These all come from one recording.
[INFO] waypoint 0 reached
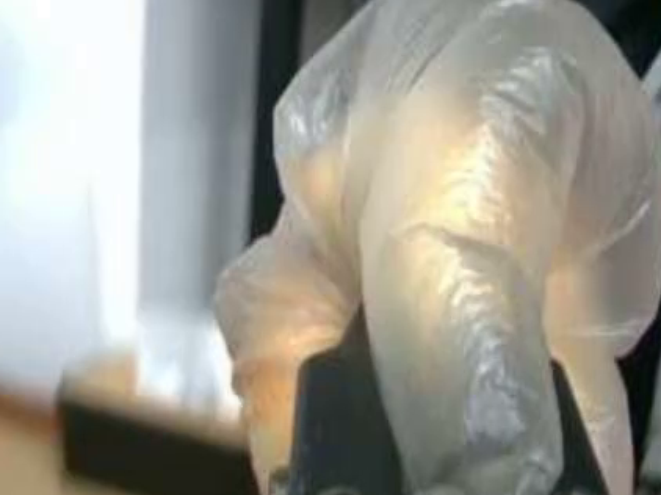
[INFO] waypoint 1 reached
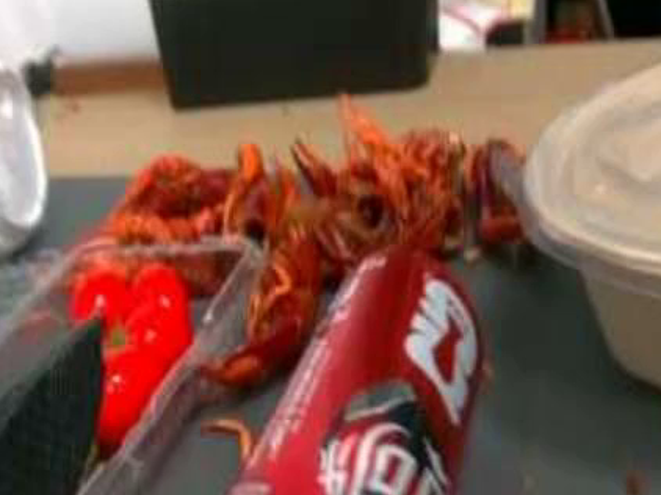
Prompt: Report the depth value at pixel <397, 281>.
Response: approximately 0.244 metres

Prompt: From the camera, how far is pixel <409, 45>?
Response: approximately 0.607 metres

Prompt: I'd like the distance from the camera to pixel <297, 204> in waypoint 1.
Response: approximately 0.378 metres

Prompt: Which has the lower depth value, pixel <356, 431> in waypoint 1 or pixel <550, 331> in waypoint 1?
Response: pixel <356, 431> in waypoint 1

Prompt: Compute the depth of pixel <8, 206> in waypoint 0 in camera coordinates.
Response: approximately 0.827 metres

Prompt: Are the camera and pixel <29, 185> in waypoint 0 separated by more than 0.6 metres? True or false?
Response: true

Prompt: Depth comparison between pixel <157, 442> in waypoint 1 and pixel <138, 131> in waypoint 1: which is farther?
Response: pixel <138, 131> in waypoint 1

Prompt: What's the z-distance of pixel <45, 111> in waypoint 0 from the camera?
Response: approximately 0.839 metres

